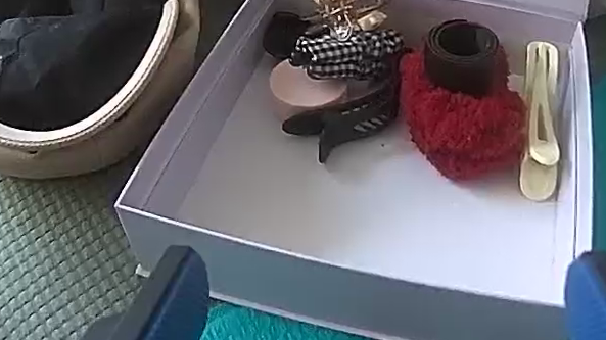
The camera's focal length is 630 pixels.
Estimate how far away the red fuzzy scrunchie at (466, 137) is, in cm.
36.7
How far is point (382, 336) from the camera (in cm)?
29.6
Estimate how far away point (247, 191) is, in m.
0.362
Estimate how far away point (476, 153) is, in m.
0.352
